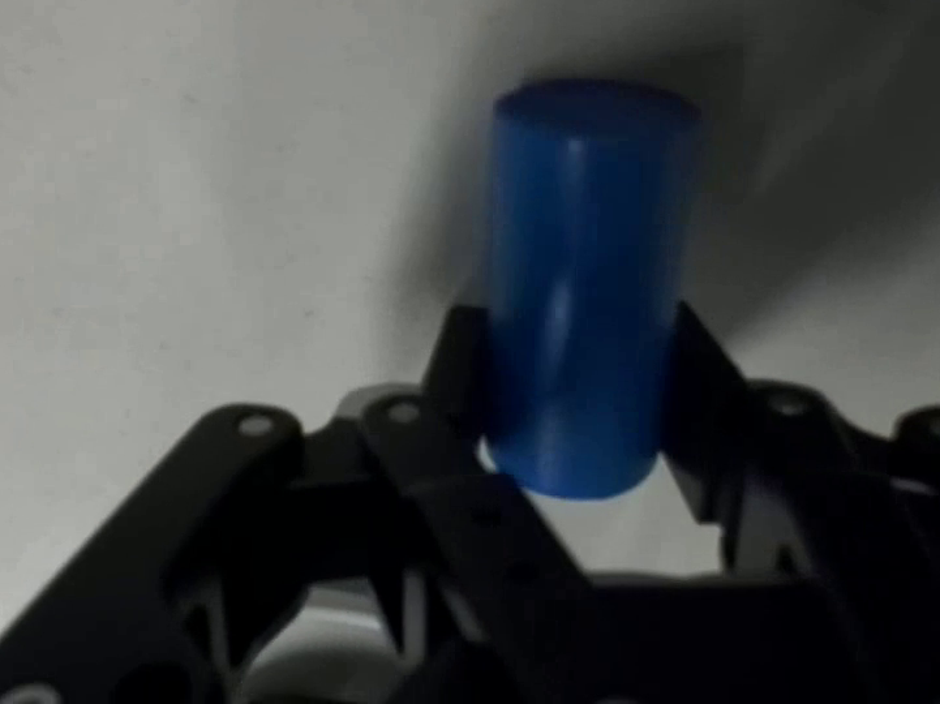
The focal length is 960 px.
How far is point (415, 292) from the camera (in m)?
0.159
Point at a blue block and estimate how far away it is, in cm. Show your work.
Location: (591, 274)
Edges: (576, 500), (598, 79)
Apparent size = √((598 - 576)² + (500 - 79)²) = 422 px
True size ≈ 6.5 cm
Depth = focal length · true size / apparent size = 960 · 6.5 / 422 = 14.8 cm
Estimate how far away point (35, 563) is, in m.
0.174
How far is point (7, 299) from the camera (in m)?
0.149
